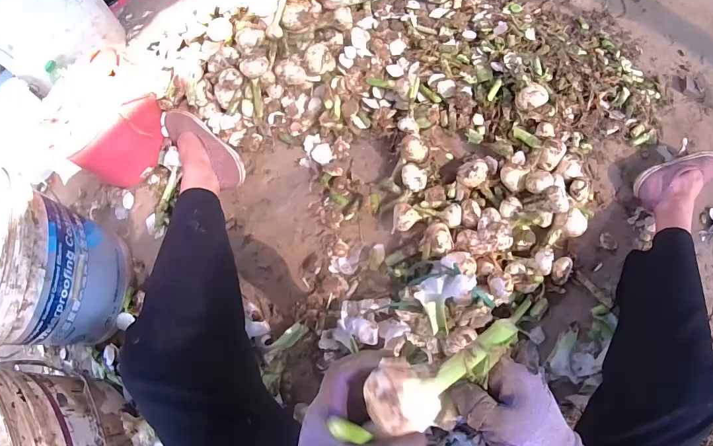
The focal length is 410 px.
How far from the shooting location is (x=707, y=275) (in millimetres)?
645

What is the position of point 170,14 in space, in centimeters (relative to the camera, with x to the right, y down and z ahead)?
(-56.1, -64.1, 101.9)

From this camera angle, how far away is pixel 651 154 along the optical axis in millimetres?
736

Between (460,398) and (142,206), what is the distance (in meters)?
0.81

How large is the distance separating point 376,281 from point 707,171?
2.463 feet

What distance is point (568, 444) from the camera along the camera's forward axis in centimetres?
25.6

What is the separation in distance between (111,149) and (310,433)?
2.278 ft

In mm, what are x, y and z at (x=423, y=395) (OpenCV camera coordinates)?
(50, 131, 289)

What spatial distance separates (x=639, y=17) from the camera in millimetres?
895

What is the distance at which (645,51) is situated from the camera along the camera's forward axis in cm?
84.0

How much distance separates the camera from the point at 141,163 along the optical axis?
0.81 meters

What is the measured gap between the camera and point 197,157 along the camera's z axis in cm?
73.9

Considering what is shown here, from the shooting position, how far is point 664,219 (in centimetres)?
60.6

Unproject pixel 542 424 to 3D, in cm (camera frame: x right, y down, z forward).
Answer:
(14.0, 15.0, 25.9)

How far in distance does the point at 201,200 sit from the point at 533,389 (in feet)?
2.01

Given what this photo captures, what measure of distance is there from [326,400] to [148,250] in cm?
67.9

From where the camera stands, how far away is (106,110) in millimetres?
678

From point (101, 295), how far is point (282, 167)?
448 mm
